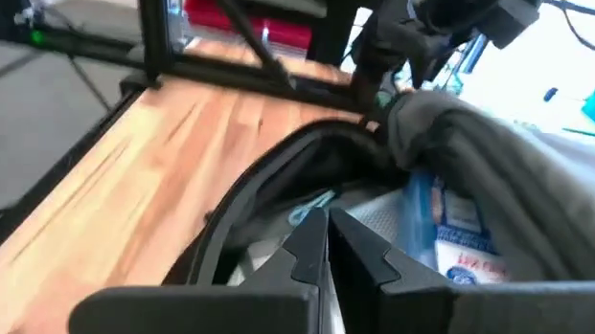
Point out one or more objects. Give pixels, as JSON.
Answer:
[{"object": "flat packets", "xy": [443, 220]}]

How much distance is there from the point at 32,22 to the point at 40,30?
2.1 centimetres

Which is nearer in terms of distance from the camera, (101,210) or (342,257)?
(342,257)

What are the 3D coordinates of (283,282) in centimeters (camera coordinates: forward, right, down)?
(5.8, -0.3, 2.2)

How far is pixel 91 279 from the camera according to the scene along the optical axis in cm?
25.9

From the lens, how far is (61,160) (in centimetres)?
34.5

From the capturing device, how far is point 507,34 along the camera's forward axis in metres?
0.31

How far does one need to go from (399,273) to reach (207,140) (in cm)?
39.4

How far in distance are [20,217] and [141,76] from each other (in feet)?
0.99

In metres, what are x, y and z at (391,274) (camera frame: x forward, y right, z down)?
(0.060, 0.018, 0.021)

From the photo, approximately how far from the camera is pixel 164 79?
52.2 centimetres

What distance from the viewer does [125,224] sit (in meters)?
0.30

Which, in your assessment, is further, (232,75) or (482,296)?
(232,75)

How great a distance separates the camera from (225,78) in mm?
536

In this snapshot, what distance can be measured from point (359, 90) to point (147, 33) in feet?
1.19

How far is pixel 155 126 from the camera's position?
426 millimetres

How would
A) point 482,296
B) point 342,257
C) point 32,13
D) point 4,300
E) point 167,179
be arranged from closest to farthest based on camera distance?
point 482,296, point 342,257, point 4,300, point 167,179, point 32,13

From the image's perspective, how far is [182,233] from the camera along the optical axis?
30.9 cm
